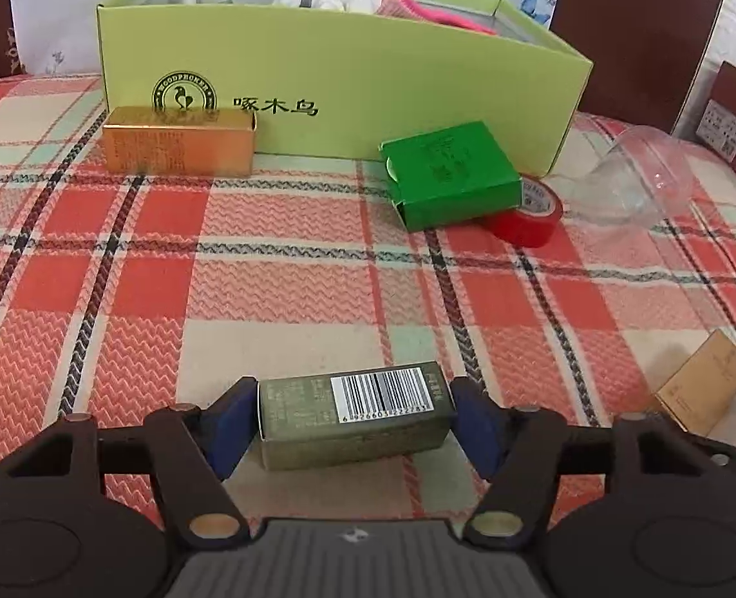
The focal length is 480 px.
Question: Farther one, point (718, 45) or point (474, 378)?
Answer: point (718, 45)

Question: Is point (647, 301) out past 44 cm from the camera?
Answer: No

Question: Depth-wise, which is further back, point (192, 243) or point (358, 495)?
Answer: I think point (192, 243).

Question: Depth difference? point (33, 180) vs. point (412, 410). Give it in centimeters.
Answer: Estimated 7.6 cm.

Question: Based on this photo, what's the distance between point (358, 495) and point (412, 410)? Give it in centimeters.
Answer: About 3.5 cm.

